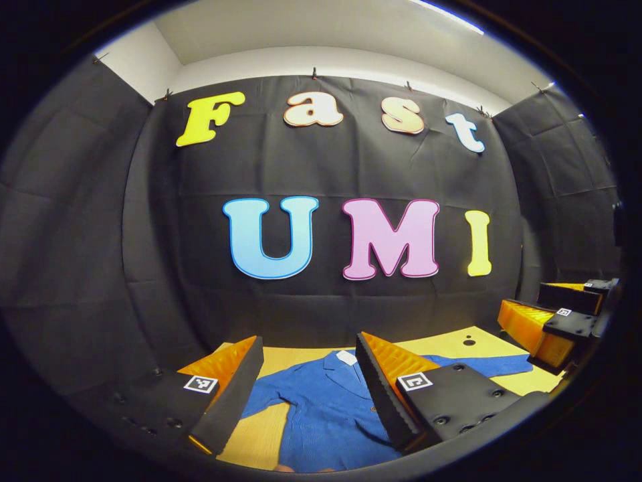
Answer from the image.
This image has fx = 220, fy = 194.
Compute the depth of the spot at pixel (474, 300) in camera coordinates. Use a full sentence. The distance between the lens and the spot at pixel (474, 300) is 741 mm.
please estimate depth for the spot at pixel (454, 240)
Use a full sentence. Relative to the camera, the spot at pixel (454, 240) sits at a depth of 739 mm.
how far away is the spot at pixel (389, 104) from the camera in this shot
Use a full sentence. From the viewpoint of this photo, the spot at pixel (389, 104) is 723 mm away.
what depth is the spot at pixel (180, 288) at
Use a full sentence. The depth of the spot at pixel (180, 288) is 682 mm.
